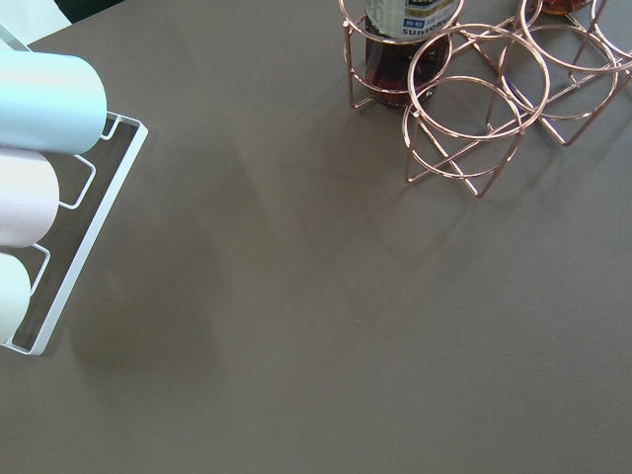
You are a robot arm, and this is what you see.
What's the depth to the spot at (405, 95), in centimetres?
38.5
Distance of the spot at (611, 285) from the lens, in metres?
0.358
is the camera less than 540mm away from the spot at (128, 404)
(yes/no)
Yes
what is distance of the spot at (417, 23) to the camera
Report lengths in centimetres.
29.8
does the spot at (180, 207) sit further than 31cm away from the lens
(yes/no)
Yes
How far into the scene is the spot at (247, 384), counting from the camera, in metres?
0.367
